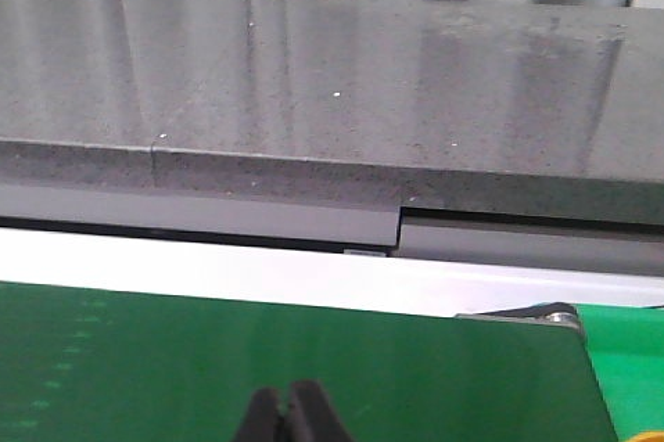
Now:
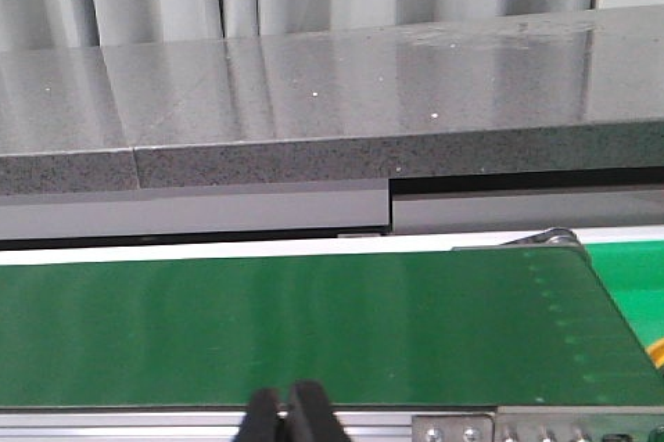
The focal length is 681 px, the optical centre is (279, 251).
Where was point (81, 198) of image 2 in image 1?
[94, 187]
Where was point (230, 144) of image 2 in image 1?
[249, 156]
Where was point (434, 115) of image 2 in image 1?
[453, 144]
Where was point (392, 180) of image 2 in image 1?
[404, 208]
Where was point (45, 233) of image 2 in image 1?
[56, 215]
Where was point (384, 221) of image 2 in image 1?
[392, 241]
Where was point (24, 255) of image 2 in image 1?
[34, 235]
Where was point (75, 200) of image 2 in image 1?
[89, 188]
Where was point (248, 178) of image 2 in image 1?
[263, 189]
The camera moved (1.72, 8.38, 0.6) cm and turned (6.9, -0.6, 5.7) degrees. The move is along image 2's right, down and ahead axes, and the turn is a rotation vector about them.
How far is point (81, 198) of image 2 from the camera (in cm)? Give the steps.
Same point in image 1: (94, 187)
Lens distortion: small
With the camera's turn undone = (94, 187) rotated by (-6.9, 0.6, -5.7) degrees = (101, 287)
Disparity in y = 287 - 198 = 89 px
Pixels from centre = 287 - 251 = 36 px
Depth = (focal length * move down - pixels from centre * move ahead) / disparity = (681 * 8.38 - 36 * 0.6) / 89 = (5706.78 - 21.6) / 89 = 5685.18 / 89 = 63.9 cm
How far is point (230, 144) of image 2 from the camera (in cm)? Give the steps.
Same point in image 1: (249, 156)
Lens distortion: small
With the camera's turn undone = (249, 156) rotated by (-6.9, 0.6, -5.7) degrees = (251, 242)
Disparity in y = 242 - 144 = 98 px
Pixels from centre = 242 - 251 = -9 px
Depth = (focal length * move down - pixels from centre * move ahead) / disparity = (681 * 8.38 - (-9) * 0.6) / 98 = (5706.78 - (-5.4)) / 98 = 5712.18 / 98 = 58.3 cm
